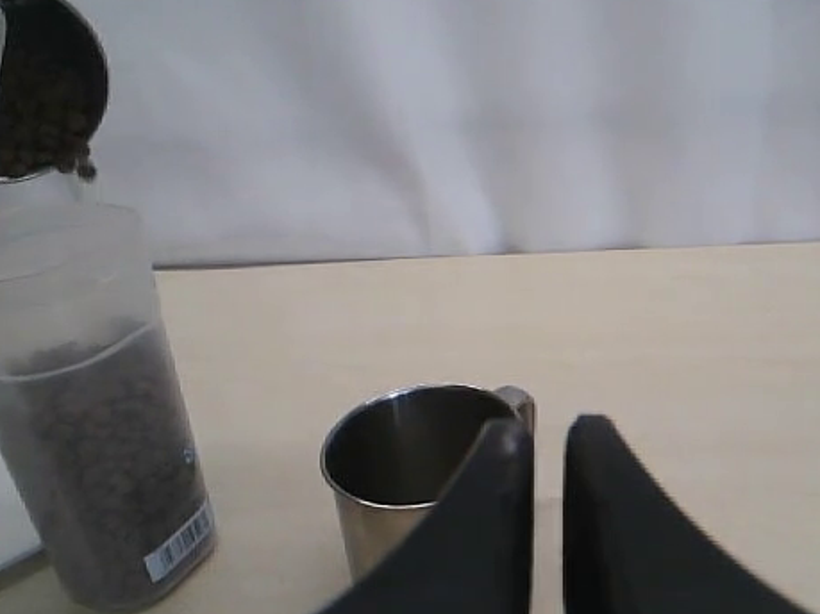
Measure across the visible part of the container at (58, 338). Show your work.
True size: about 18.4 cm
Edges: (25, 207), (125, 611)
Apparent size = sqrt((125 - 25)^2 + (611 - 207)^2) = 416 px
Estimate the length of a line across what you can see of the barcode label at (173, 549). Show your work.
True size: about 3.8 cm
Edges: (149, 572), (211, 515)
Apparent size = sqrt((211 - 149)^2 + (572 - 515)^2) = 84 px
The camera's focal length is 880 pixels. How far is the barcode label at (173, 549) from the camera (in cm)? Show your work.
Distance from the camera = focal length * true size / apparent size = 880 * 3.8 / 84 = 39.8 cm
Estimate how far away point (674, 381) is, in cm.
52.4
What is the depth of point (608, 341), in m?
0.574
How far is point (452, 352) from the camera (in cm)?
58.1
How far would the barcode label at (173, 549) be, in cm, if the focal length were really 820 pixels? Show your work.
Distance from the camera = focal length * true size / apparent size = 820 * 3.8 / 84 = 37.1 cm
